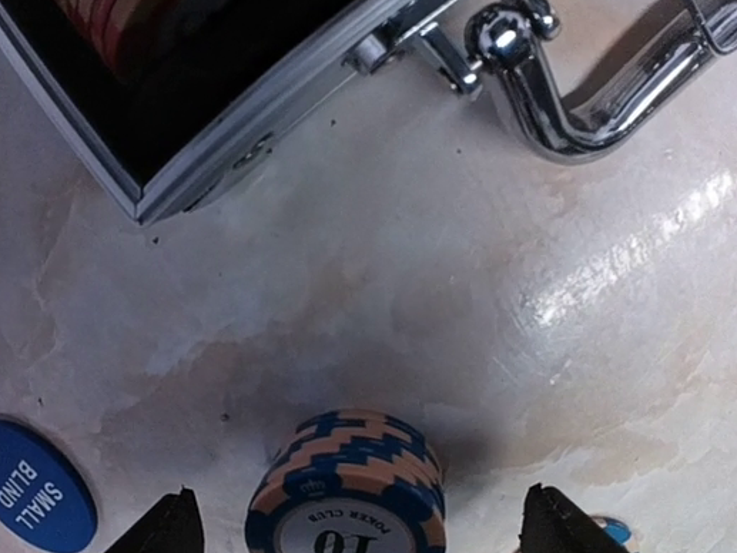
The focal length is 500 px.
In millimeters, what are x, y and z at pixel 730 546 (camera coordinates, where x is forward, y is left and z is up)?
(117, -118, -87)

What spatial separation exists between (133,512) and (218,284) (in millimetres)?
75

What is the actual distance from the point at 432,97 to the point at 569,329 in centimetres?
5.5

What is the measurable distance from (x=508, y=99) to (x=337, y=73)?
2.5 cm

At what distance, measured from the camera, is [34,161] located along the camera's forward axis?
9.5cm

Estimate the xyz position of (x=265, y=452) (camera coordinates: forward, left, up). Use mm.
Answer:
(111, 24, -41)

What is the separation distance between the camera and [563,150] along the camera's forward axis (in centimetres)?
7.7

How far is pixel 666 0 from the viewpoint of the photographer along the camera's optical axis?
81 millimetres

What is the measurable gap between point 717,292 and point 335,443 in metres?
0.091

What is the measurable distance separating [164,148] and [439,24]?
0.040m

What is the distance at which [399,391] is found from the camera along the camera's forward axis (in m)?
0.105

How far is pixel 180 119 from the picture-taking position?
6.1 centimetres

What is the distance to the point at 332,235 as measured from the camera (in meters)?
0.097

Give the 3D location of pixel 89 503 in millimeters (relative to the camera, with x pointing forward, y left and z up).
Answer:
(117, 78, -64)

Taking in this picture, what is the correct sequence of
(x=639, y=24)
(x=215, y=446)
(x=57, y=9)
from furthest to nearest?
(x=215, y=446) > (x=639, y=24) > (x=57, y=9)

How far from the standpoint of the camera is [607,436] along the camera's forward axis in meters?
0.107

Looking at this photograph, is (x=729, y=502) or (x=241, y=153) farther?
(x=729, y=502)

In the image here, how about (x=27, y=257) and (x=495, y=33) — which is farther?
(x=27, y=257)

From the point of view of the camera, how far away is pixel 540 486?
0.297 ft

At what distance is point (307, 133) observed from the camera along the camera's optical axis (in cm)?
9.3

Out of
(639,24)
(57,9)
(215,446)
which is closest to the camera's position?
(57,9)

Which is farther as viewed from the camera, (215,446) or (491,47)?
(215,446)

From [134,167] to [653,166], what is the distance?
9.6 centimetres
